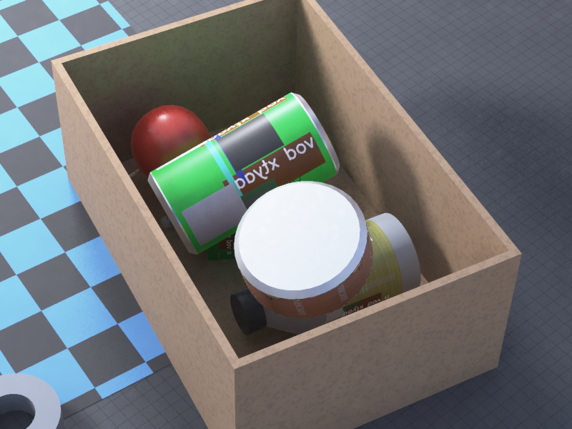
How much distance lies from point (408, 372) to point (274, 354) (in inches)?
4.99

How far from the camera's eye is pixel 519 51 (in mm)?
1192

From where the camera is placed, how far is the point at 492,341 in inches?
37.04

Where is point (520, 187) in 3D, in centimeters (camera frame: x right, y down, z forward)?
(18.1, -2.1, 108.5)

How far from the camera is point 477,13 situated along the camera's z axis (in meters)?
1.225

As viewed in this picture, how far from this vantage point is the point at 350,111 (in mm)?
1039

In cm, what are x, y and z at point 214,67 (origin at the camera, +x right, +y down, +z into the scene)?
(-5.5, -11.2, 106.8)

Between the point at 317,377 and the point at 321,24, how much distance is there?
11.56 inches

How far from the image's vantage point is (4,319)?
0.990 meters

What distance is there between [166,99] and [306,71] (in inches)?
4.41

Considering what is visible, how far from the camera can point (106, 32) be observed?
1.199 meters

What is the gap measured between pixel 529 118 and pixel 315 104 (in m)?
0.178

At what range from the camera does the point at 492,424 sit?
937 mm

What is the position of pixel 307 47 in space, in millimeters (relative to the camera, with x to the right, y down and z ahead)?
(16, -128, 1075)

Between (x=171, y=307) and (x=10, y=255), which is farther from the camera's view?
(x=10, y=255)

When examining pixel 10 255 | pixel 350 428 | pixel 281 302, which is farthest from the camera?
pixel 10 255

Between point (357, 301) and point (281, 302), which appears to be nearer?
point (281, 302)

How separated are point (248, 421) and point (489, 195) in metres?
0.314

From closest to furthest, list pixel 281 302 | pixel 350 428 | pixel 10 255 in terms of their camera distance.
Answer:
pixel 281 302 < pixel 350 428 < pixel 10 255

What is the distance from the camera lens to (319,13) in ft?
3.392

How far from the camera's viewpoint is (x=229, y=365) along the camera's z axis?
2.699 ft

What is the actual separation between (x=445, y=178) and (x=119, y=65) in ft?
0.846
